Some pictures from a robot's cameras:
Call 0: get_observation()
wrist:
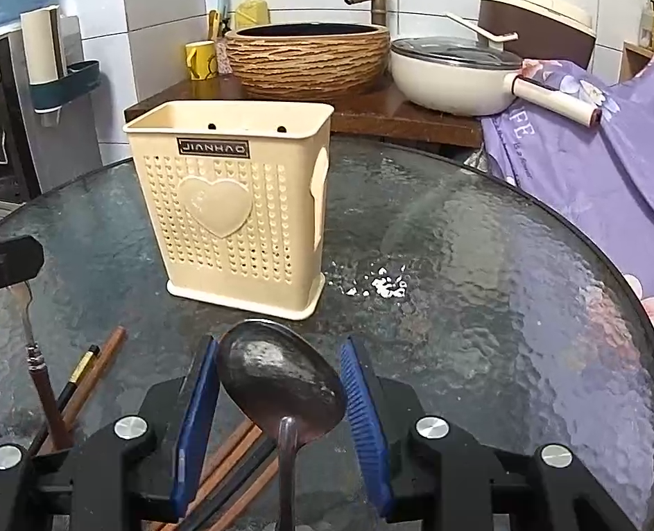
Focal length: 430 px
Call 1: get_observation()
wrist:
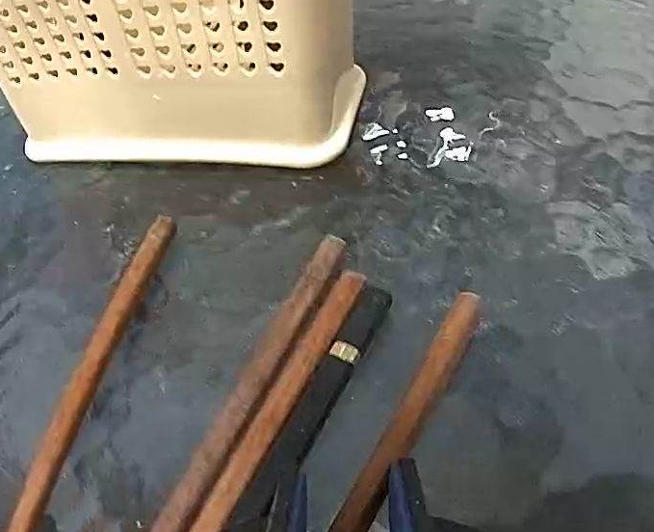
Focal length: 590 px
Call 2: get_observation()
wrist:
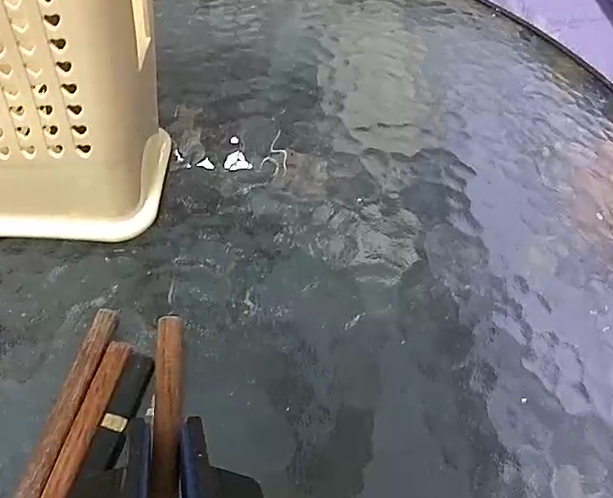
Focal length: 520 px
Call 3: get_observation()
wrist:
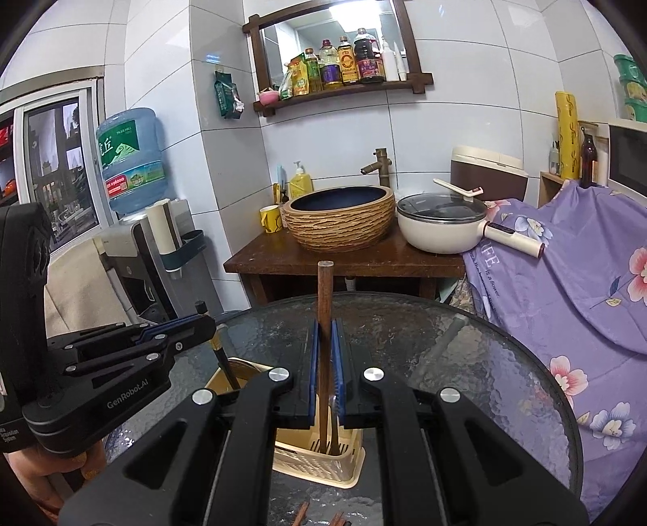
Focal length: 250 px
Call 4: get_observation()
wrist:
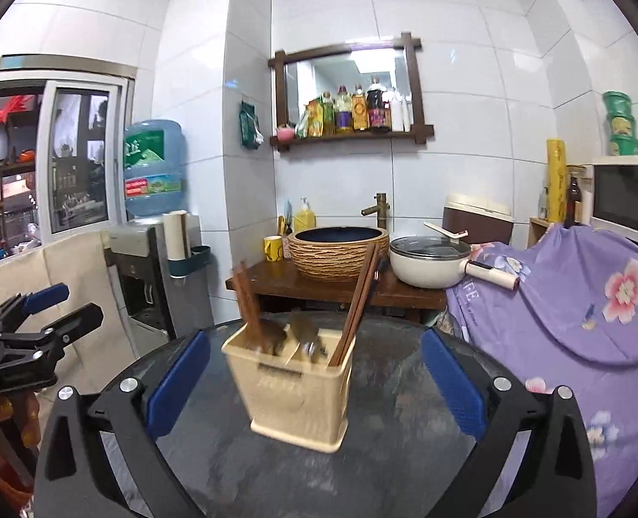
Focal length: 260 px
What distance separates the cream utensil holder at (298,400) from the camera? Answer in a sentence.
From the viewpoint of this photo, the cream utensil holder at (298,400) is 265 millimeters away.
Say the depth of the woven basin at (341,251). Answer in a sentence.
As far as I can tell, the woven basin at (341,251) is 834 millimeters from the camera.
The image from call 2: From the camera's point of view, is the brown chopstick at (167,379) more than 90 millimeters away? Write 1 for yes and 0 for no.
1
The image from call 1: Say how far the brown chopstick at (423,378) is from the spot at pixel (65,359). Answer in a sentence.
distance from the brown chopstick at (423,378) to the spot at pixel (65,359) is roughly 101 millimeters
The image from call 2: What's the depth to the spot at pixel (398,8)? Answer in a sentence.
The distance between the lens and the spot at pixel (398,8) is 342 millimeters.
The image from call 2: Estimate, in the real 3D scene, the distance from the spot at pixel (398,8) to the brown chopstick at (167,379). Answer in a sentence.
The Euclidean distance from the spot at pixel (398,8) to the brown chopstick at (167,379) measures 317 millimeters.
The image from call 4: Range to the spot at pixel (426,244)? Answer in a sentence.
The picture puts the spot at pixel (426,244) at a depth of 824 millimeters.
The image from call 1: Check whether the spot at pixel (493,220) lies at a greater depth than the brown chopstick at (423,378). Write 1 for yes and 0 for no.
1
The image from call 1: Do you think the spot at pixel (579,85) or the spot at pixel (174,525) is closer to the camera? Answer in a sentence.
In the comparison between the spot at pixel (579,85) and the spot at pixel (174,525), the closer to the camera is the spot at pixel (174,525).
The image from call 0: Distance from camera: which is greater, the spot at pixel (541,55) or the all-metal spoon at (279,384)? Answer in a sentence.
Seen from the camera, of the spot at pixel (541,55) and the all-metal spoon at (279,384) the further one is the spot at pixel (541,55).
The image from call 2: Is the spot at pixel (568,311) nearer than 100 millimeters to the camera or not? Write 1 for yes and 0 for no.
0
